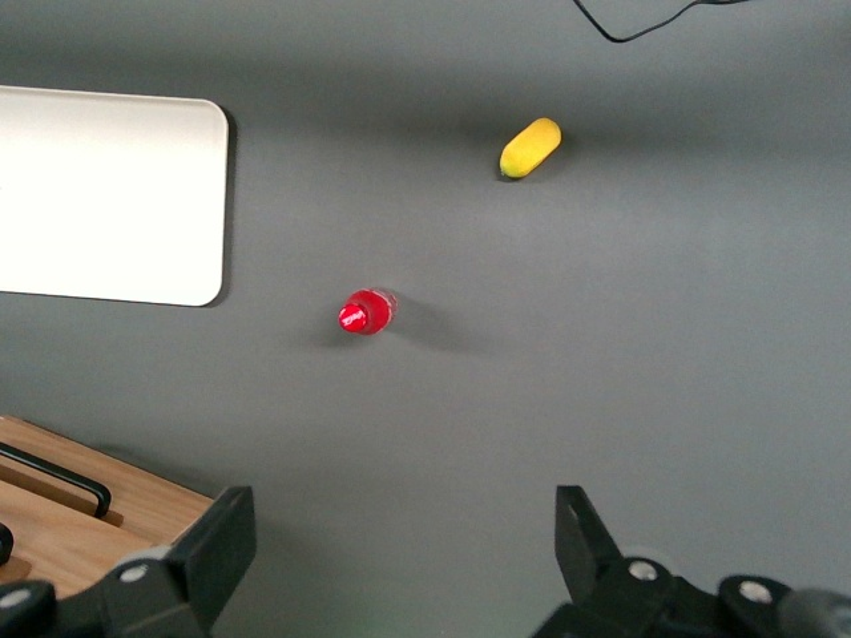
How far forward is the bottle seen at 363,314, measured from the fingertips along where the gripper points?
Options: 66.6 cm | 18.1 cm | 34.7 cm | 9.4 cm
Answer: 34.7 cm
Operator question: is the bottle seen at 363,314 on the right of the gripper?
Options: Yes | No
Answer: No
